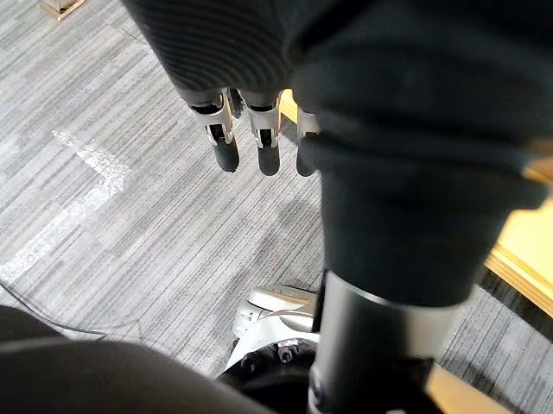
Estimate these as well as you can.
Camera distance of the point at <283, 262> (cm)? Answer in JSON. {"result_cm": 57.6}
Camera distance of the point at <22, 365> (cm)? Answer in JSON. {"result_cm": 6.3}
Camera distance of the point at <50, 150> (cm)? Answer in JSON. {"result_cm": 64.9}
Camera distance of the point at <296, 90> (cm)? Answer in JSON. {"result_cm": 6.6}
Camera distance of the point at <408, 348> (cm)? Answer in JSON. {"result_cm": 4.8}
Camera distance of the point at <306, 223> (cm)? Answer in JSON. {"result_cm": 59.9}
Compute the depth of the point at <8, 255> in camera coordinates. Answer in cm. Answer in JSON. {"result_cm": 58.0}
